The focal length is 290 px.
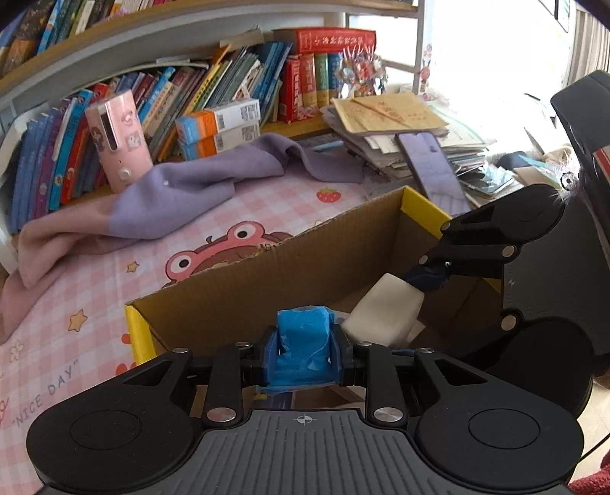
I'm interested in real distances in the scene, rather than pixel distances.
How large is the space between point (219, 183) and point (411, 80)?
1.727 feet

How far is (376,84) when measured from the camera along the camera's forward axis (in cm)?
53.3

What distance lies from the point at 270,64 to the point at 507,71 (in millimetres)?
1529

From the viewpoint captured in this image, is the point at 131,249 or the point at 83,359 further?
the point at 131,249

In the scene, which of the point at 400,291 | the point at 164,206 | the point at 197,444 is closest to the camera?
the point at 197,444

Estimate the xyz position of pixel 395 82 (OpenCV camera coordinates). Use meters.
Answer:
(0.222, -0.455, 0.588)

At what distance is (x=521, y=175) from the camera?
35.9cm

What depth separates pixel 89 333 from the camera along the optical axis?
267 millimetres

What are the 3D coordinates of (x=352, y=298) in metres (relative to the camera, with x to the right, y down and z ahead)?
(0.047, 0.037, 0.293)

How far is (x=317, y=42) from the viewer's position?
477 mm

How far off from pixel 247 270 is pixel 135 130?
349mm

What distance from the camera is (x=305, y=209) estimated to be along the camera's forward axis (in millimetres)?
411

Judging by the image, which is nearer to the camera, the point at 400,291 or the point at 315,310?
the point at 315,310

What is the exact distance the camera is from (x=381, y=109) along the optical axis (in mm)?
437

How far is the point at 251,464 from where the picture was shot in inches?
1.77

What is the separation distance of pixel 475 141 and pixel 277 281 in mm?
458

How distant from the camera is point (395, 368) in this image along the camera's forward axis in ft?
0.271

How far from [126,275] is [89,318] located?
81 millimetres

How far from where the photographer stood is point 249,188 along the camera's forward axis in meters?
0.455

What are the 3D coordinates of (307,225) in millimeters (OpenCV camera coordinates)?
(0, -51, 386)

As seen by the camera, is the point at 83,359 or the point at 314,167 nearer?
the point at 83,359

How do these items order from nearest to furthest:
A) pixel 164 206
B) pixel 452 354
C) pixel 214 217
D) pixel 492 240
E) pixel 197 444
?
pixel 197 444 → pixel 452 354 → pixel 492 240 → pixel 164 206 → pixel 214 217

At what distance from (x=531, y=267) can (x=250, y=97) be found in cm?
54.3
